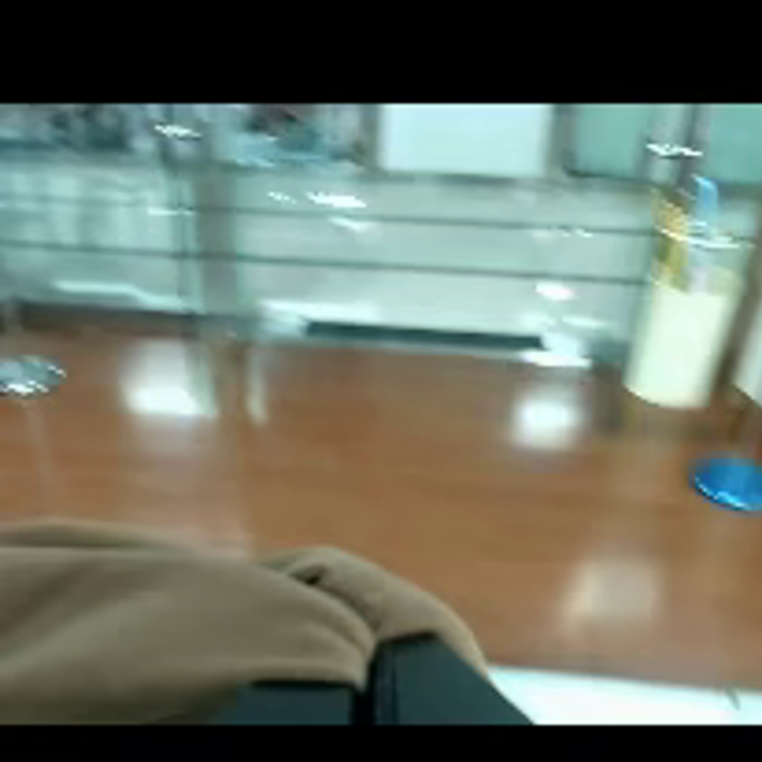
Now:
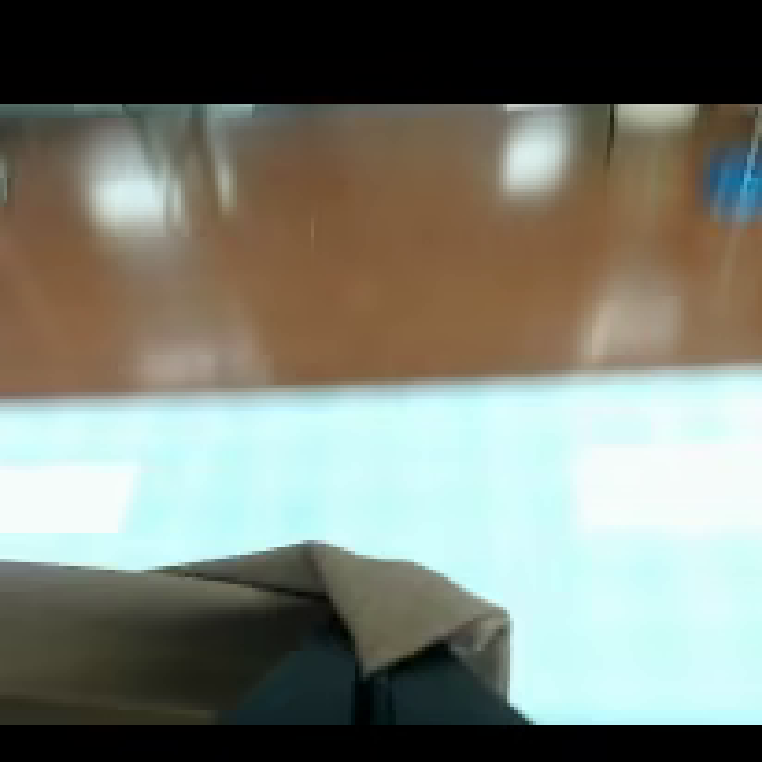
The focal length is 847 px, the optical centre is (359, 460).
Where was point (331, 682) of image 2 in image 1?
on the gripper
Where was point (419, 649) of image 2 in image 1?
on the gripper
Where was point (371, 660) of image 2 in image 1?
on the gripper
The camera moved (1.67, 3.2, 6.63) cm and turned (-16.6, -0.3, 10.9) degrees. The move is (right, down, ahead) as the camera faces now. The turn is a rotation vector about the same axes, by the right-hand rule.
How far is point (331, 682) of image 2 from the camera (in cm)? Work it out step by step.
Match in image 1: it moves with the camera, so can't triangulate
Depth ≈ 14.9 cm
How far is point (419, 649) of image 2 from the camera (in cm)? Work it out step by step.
Match in image 1: it moves with the camera, so can't triangulate
Depth ≈ 16.2 cm
